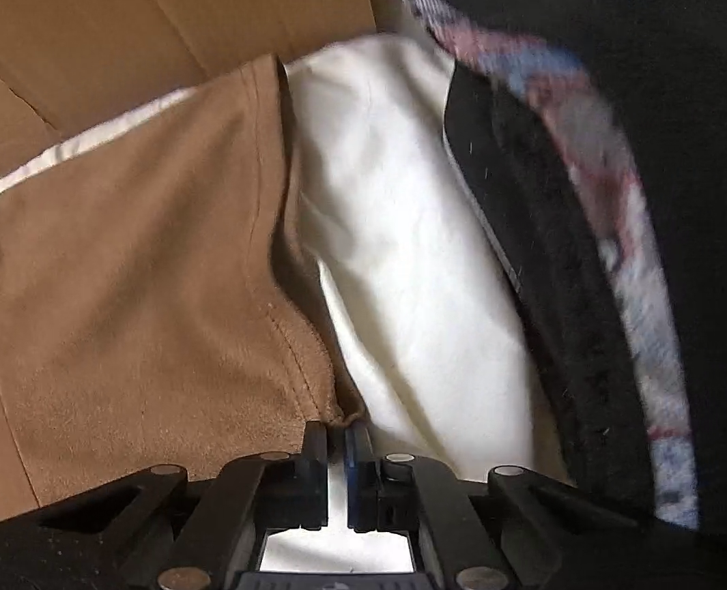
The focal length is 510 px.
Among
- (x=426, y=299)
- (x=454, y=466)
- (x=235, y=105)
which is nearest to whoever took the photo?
(x=454, y=466)

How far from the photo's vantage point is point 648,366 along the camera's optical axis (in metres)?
0.075

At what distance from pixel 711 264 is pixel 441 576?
6.0 centimetres

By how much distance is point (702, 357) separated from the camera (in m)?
0.067

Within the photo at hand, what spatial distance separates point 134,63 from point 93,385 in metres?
0.190

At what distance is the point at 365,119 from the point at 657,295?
6.84 inches

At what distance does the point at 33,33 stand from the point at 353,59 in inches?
7.29

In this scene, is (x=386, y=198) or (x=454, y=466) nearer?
(x=454, y=466)

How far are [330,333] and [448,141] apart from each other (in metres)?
0.093

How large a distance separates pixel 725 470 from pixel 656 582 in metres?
0.024

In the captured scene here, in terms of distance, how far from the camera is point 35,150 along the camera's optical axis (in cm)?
30.3

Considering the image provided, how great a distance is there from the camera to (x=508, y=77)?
0.083 m

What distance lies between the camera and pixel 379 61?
23.7 cm

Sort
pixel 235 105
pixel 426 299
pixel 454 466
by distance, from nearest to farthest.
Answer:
pixel 454 466
pixel 426 299
pixel 235 105

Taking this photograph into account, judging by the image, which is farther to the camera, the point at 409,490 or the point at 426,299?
the point at 426,299

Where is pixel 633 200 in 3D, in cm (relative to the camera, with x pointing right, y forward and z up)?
(4.2, 7.0, 1.5)

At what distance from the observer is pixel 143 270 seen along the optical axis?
0.208 metres

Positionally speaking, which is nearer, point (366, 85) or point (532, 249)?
point (532, 249)

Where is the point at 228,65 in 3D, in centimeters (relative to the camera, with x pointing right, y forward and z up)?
(-7.9, 27.5, 13.8)

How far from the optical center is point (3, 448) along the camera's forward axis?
0.186 metres

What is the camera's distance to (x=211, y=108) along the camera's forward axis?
0.758 feet

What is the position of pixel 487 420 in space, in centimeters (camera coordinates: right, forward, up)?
(4.1, 15.8, -4.0)

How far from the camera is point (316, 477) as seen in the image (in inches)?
3.70
